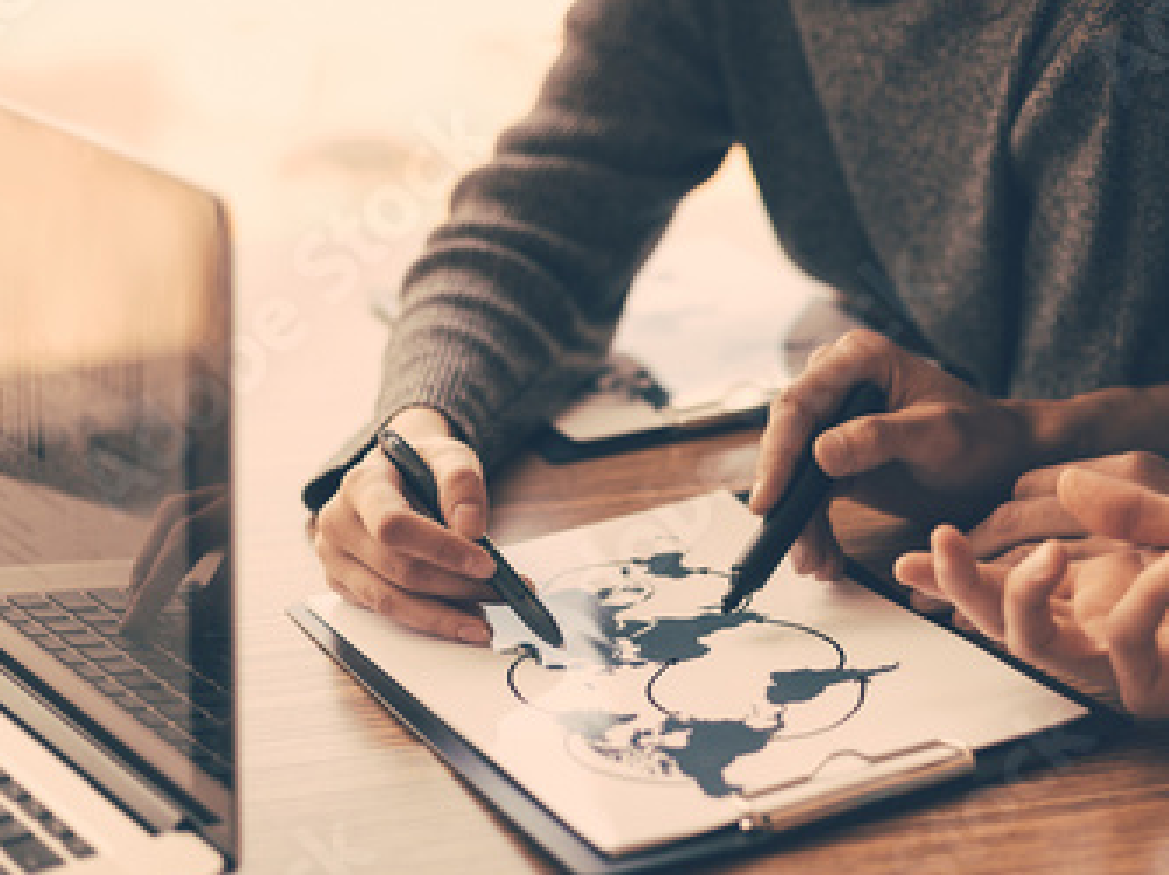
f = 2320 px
From the camera, how far is the white paper seen at [694, 677]? Tell me briefly.
Answer:
Its depth is about 0.960m.
Which is further into the scene, the black clipboard seen at [771, 803] or the black marker pen seen at [796, 505]? Tell me briefly.
Answer:
Looks like the black marker pen.
Work out how far the spot at pixel [467, 341] is from the camera's viewpoint. Tell me briefly.
Answer:
Looks like 1.220m.
Quick one: how much further out is the spot at pixel [435, 600] than the spot at pixel [169, 327]? Tell me briefly.
Answer:
Approximately 0.195m.
How far from the black marker pen seen at [796, 505] is the white paper seen at [694, 677]? Tell me briefly.
Answer:
Roughly 0.106m in a straight line.
If I'm looking through this camera, how far away is the spot at pixel [768, 799]? Tell me briefly.
Answer:
About 0.876m.
How far is the spot at pixel [467, 341] away from the black clipboard seen at [771, 803]? Tell me briefly.
Answer:
I get 0.426m.
